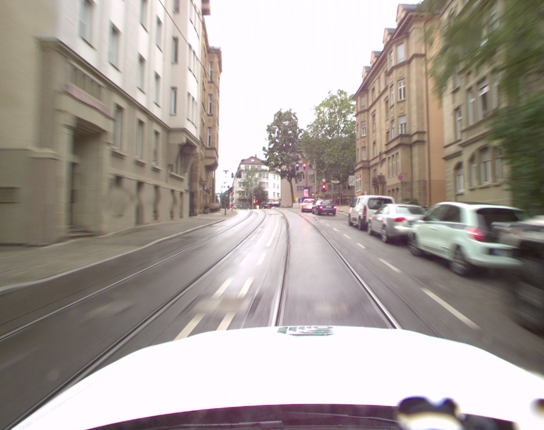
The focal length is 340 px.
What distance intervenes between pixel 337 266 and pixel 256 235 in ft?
23.3

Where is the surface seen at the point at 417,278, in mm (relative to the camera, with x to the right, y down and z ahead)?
(2756, 1173, 6242)

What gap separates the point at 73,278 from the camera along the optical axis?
7148 mm

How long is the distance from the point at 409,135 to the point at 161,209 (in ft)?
69.3

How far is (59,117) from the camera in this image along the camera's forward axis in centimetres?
1164

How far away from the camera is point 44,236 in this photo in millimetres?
11281

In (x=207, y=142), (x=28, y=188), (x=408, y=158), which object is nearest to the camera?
(x=28, y=188)

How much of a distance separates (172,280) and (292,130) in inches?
2829

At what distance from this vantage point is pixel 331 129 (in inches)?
2743

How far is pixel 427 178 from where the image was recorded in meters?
27.2

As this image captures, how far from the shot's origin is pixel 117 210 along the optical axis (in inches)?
621

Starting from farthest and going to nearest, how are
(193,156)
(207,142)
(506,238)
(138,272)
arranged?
(207,142) > (193,156) > (138,272) > (506,238)

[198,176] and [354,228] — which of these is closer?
[354,228]

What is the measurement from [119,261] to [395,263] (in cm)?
673

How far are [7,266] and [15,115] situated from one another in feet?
19.5

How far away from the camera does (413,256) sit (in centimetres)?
883

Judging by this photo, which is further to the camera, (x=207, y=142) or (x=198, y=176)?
(x=207, y=142)

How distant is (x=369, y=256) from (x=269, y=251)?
2.84m

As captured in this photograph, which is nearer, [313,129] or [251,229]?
[251,229]

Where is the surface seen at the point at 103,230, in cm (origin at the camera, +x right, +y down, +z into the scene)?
(-664, 57, 1430)

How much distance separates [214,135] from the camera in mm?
35956

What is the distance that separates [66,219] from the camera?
12.0 metres

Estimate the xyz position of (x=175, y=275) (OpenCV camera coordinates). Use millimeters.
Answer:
(-1922, 1194, 7236)
